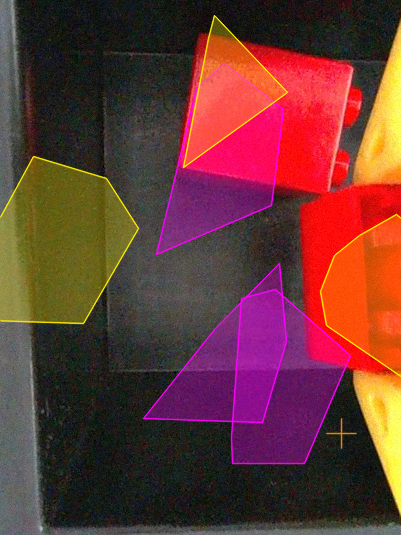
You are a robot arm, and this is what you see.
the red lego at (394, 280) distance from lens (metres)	0.079
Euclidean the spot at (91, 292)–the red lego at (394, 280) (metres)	0.074
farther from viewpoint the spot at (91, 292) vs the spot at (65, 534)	spot at (91, 292)
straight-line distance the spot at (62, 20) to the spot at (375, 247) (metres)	0.071
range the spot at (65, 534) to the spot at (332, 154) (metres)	0.098
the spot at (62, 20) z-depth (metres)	0.090
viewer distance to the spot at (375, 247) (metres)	0.079
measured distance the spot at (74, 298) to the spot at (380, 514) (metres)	0.072
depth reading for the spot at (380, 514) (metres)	0.082
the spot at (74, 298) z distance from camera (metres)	0.100
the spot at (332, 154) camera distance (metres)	0.114
